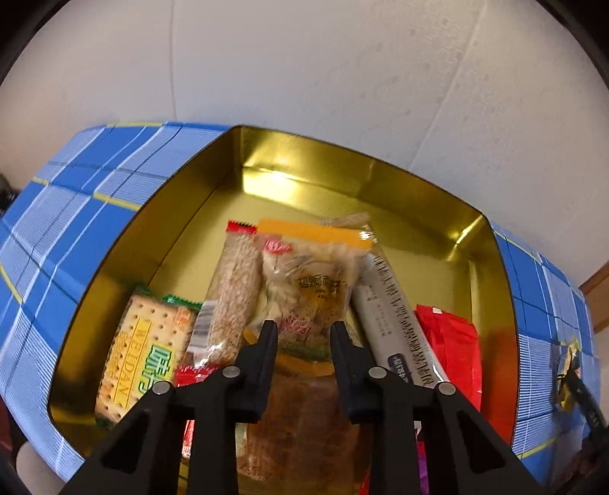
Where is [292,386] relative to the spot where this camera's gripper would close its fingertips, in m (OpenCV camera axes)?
(-0.005, 0.026, -0.024)

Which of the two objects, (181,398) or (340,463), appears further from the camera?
(340,463)

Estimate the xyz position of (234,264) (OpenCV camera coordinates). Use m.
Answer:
(-0.041, 0.000, 0.136)

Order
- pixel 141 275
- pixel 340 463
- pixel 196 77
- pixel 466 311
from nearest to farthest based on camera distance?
pixel 340 463
pixel 141 275
pixel 466 311
pixel 196 77

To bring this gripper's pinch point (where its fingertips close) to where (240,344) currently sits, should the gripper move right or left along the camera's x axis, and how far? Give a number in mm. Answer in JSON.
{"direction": "left", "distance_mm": 32}

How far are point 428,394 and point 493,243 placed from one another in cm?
18.1

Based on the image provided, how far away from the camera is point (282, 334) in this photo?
4.82 inches

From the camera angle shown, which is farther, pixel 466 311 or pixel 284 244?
pixel 466 311

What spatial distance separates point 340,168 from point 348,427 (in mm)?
205

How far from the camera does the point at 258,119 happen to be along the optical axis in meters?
0.289

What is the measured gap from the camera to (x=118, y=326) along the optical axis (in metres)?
0.107

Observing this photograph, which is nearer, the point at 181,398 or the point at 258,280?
the point at 181,398

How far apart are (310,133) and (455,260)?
250 mm

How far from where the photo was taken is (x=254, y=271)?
141 millimetres

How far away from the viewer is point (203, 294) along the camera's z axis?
151 millimetres

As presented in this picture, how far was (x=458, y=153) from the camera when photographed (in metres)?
0.251

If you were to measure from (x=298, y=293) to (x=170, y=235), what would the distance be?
0.361ft

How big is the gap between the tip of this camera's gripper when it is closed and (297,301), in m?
0.014

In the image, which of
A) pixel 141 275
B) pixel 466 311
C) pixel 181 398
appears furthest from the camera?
pixel 466 311

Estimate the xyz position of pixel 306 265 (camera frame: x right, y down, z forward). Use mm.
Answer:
(3, 0, 142)

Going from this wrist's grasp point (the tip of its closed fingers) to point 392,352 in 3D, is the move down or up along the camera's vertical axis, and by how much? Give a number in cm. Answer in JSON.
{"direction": "down", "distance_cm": 1.9}

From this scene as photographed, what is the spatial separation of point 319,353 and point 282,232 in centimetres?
8.1

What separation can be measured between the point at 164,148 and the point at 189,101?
0.354ft

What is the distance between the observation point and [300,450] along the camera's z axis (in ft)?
0.290

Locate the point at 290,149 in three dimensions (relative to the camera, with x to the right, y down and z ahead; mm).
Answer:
(-11, -109, 202)

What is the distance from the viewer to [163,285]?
0.147 meters

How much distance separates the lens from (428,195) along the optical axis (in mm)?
197
